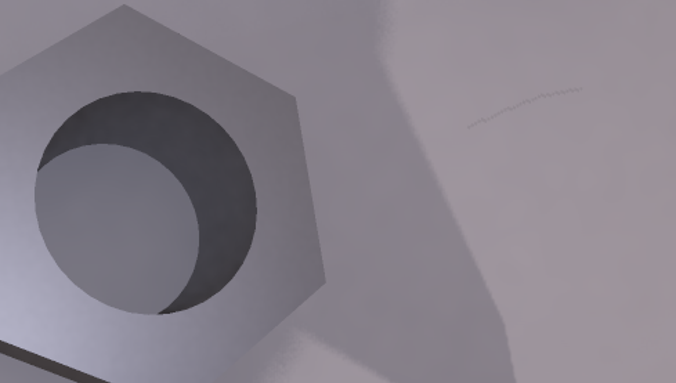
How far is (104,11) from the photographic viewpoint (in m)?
0.087

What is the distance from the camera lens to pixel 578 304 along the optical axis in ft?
0.365

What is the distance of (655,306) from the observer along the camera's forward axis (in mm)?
118

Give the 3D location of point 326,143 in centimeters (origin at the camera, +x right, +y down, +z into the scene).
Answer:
(-0.2, -0.6, 9.7)

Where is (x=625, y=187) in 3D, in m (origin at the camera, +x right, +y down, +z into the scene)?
(0.043, 0.000, 0.121)

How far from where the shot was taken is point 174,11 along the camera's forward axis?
3.59 inches

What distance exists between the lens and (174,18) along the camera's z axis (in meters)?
0.091

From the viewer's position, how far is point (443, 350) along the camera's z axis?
0.324ft

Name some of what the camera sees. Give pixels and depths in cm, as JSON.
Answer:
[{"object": "nut", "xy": [169, 122], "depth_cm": 7.6}]

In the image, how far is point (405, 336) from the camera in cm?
9.7

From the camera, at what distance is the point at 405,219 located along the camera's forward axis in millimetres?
100

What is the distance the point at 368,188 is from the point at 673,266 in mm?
53

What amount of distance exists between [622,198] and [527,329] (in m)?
0.028
